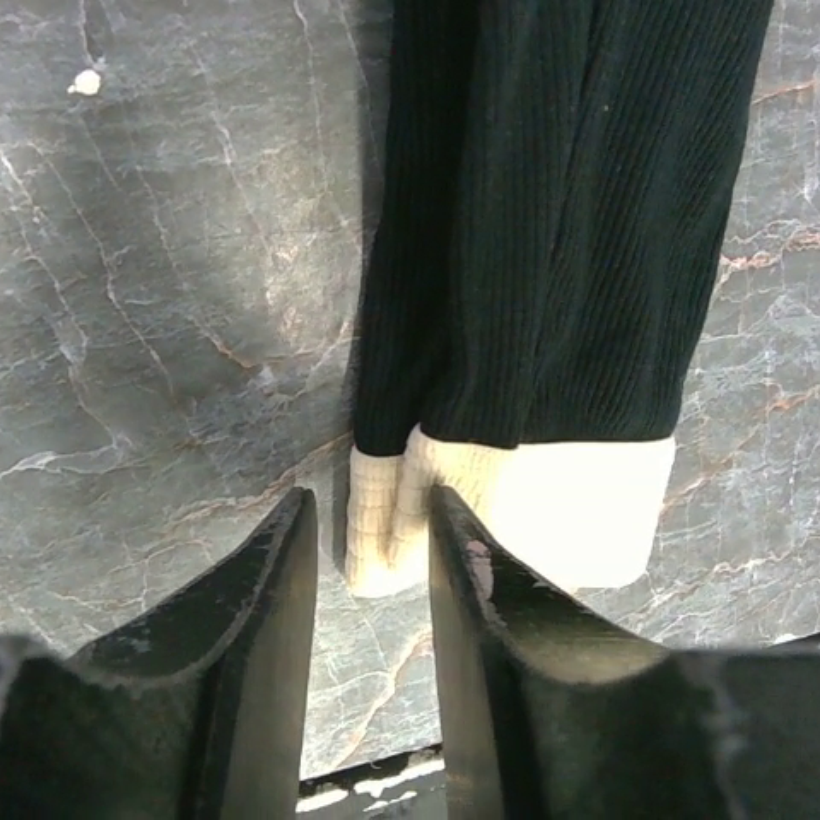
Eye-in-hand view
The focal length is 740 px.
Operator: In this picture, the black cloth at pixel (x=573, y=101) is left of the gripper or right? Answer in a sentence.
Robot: Relative to the end effector, the black cloth falls on the right.
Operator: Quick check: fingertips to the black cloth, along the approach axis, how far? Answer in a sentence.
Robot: Looking down the gripper's axis, the fingertips are behind the black cloth by 4.5 cm.
